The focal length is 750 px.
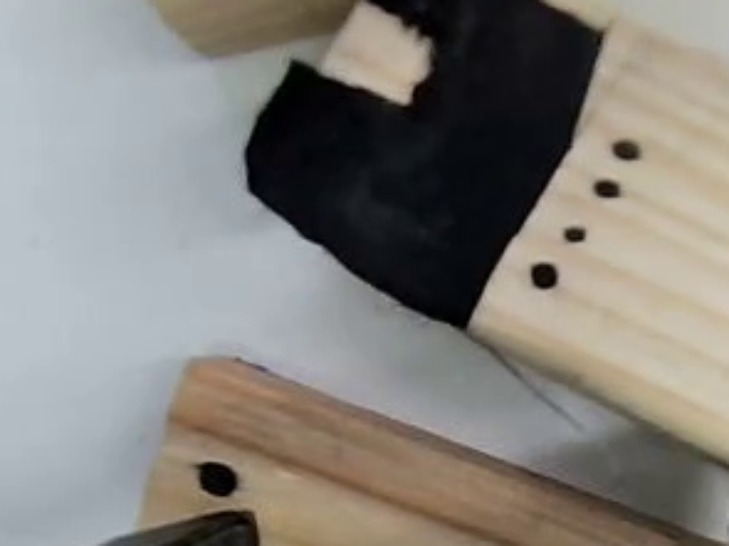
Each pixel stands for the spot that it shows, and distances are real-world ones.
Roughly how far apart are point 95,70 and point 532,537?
9.2 centimetres

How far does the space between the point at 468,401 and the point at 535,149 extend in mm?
36

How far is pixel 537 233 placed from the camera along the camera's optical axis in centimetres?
9.5

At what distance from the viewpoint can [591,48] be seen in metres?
0.100

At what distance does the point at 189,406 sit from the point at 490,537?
0.144 ft

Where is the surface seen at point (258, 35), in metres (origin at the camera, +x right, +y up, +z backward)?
(-0.014, 0.032, -0.123)

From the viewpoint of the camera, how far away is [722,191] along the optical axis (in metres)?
0.094

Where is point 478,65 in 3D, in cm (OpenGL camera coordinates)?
(1.5, 2.5, -10.2)

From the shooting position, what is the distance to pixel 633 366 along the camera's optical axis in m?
0.088

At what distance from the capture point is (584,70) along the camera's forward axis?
10.0cm

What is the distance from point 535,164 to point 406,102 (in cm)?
1.8

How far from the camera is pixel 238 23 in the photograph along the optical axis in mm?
119

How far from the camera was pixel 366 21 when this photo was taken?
4.18 inches

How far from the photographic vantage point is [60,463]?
12.0 centimetres

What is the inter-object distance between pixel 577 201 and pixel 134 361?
0.069 meters

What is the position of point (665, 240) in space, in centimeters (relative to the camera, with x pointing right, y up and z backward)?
(3.8, 0.5, -9.3)

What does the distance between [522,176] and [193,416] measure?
0.175 feet

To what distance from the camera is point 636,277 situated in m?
0.092
